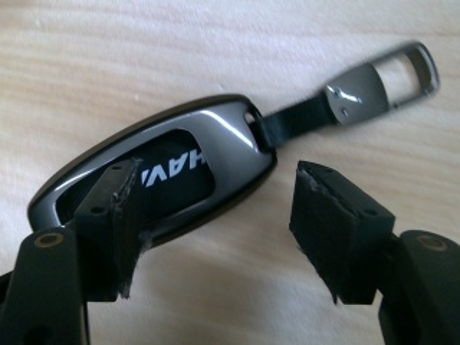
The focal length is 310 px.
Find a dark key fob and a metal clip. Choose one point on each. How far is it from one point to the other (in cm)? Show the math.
Dark key fob: at (206, 164), depth ≈ 8.9 cm
Metal clip: at (354, 91), depth ≈ 10.7 cm
Difference in the image plane ≈ 5.8 cm
Depth difference = 10.7 - 8.9 = 1.8 cm
Total distance = √(difference in the image plane² + depth difference²) = √(5.8² + 1.8²) = 6.1 cm
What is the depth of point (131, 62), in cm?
11.9
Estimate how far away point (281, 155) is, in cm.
11.9
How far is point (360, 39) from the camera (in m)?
0.117
